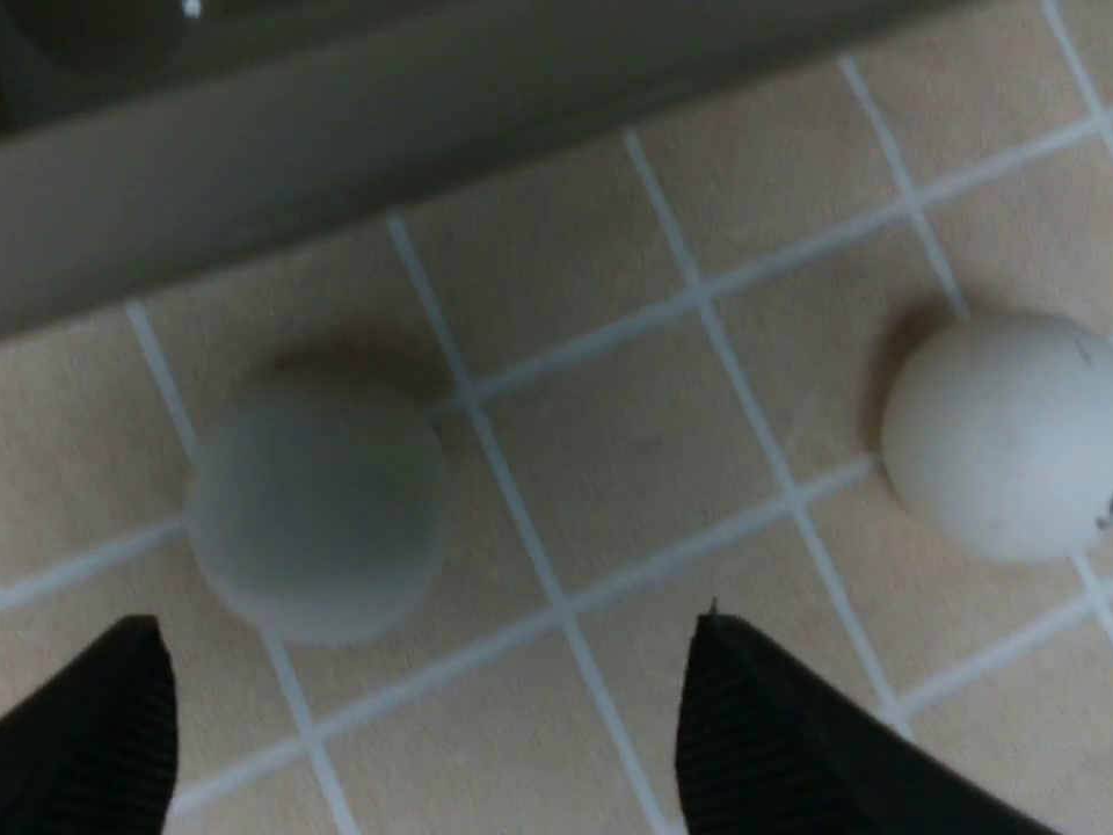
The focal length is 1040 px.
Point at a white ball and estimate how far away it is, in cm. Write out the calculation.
Position in the image: (1015, 413)
Opposite edges: (1014, 314), (1014, 560)
Span in pixels = 560 - 314 = 246 px
Real span ≈ 4.1 cm
Distance = focal length × real span / span in pixels = 1040 × 4.1 / 246 = 17.3 cm
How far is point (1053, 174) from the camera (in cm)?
21.4
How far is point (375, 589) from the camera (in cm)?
15.2
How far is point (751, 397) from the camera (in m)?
0.196
